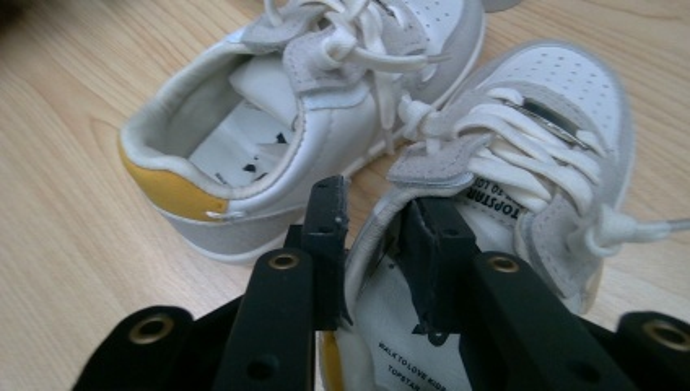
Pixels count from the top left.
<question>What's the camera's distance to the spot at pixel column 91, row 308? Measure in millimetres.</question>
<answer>158</answer>
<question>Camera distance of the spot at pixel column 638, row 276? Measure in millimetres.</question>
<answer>139</answer>
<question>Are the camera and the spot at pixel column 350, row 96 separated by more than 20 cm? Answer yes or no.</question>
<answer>No.</answer>
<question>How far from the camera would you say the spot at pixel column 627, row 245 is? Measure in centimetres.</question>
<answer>14.3</answer>
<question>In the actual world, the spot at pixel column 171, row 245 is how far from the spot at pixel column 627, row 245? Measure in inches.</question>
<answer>7.7</answer>
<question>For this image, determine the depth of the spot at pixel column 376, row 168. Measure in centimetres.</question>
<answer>16.4</answer>
